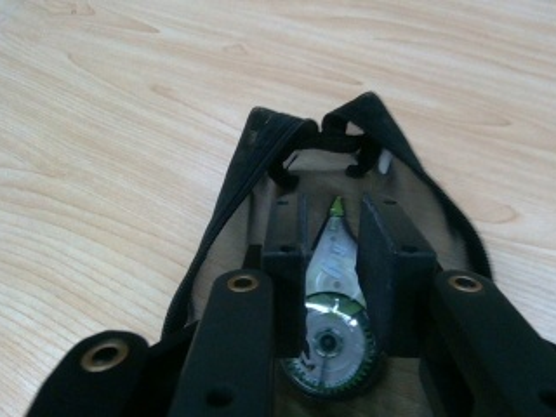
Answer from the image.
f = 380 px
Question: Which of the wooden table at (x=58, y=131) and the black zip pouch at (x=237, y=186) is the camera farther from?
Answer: The wooden table.

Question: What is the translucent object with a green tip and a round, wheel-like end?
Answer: It appears to be a correction tape dispenser.

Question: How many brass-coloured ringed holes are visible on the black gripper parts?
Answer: Three.

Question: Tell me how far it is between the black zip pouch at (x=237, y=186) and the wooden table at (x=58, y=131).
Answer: About 19.8 cm.

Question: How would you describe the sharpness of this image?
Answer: The image is somewhat soft and lacks fine detail.

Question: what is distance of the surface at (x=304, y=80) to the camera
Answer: About 26.8 cm.

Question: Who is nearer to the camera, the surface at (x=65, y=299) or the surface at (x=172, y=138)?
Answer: The surface at (x=65, y=299).

